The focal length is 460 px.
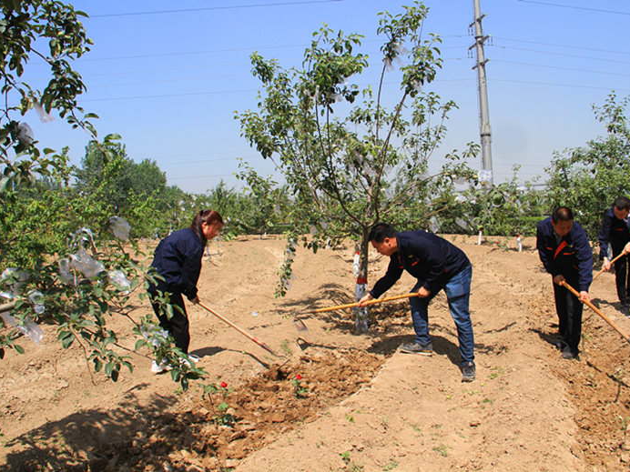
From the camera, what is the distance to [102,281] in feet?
7.18

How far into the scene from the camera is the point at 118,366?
2224mm

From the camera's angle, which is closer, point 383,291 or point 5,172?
point 5,172

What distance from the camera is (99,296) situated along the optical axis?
6.78ft

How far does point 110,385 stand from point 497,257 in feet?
31.0

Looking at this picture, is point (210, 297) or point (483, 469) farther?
point (210, 297)

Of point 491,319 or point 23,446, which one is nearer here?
point 23,446

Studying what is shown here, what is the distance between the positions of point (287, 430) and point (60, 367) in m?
2.72

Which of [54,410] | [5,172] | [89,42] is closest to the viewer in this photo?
[5,172]

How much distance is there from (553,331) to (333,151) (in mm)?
3772

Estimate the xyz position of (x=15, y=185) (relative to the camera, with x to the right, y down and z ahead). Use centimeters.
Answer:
(-142, -24, 222)

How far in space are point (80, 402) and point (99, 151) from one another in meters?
2.77

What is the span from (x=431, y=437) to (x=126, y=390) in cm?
270

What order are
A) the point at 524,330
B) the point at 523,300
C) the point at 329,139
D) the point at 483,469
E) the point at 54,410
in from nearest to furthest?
the point at 483,469 < the point at 54,410 < the point at 329,139 < the point at 524,330 < the point at 523,300

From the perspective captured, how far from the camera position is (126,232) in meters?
2.30

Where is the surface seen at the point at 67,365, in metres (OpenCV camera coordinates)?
(-2.64, 1.38, 5.00)

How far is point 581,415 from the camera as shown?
3943 millimetres

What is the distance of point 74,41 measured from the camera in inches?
98.8

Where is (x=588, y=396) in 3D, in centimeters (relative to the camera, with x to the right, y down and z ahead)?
(258, 152, 434)

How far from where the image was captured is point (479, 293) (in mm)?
8288

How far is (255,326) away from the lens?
6.41 m

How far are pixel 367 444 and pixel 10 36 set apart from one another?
132 inches

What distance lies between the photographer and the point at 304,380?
4.68 meters
